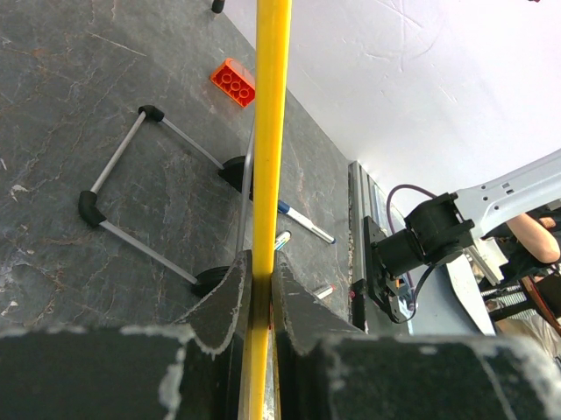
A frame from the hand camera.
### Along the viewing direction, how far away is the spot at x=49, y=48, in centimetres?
29.9 centimetres from the camera.

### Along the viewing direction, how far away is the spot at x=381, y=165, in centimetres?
86.0 centimetres from the camera.

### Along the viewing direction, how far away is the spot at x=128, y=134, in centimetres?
31.9 centimetres from the camera.

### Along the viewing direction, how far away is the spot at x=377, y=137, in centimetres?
82.0 centimetres from the camera.

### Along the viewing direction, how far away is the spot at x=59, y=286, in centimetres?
21.0 centimetres from the camera.

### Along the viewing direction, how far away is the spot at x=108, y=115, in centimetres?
31.2 centimetres from the camera.

